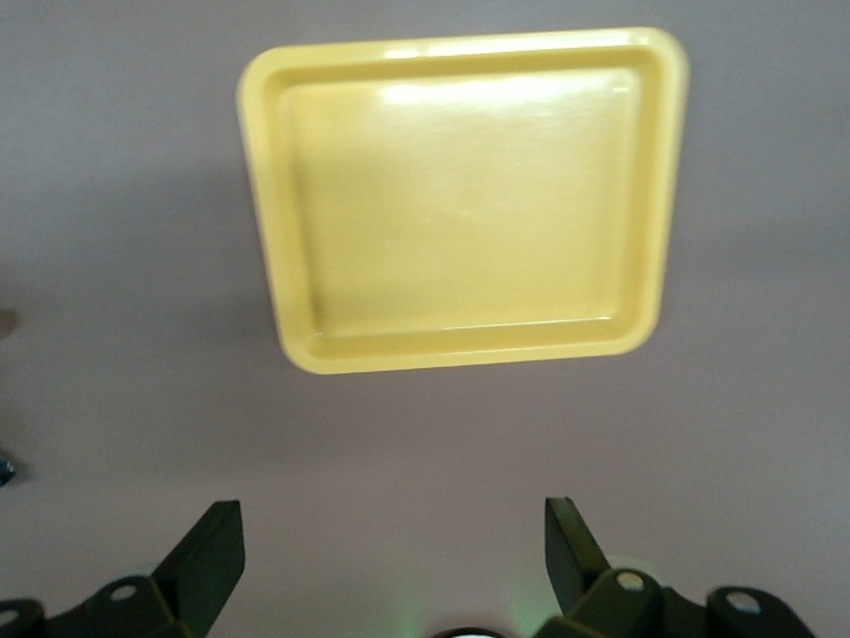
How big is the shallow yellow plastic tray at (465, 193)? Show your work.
Actual size ≈ 33.6 cm
Edges: (258, 213), (672, 187)
Size in pixels = √((672 − 258)² + (213 − 187)²) = 415 px
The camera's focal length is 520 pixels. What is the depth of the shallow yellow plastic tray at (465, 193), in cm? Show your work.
Depth = focal length × actual size / size in pixels = 520 × 33.6 / 415 = 42.1 cm
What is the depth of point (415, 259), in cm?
45.4
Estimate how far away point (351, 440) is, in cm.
52.1
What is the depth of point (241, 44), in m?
0.386
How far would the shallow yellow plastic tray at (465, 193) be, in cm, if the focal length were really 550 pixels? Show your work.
Depth = focal length × actual size / size in pixels = 550 × 33.6 / 415 = 44.5 cm
